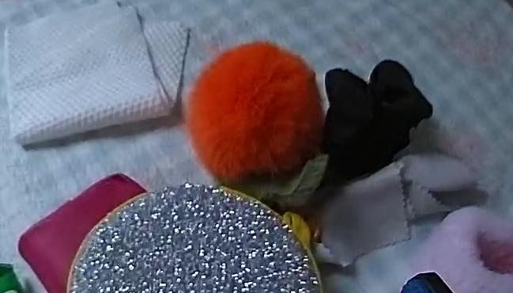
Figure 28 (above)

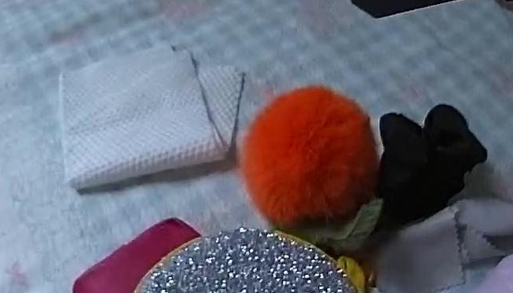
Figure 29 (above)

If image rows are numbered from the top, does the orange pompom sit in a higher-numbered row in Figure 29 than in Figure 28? Yes.
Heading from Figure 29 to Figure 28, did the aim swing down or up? Down.
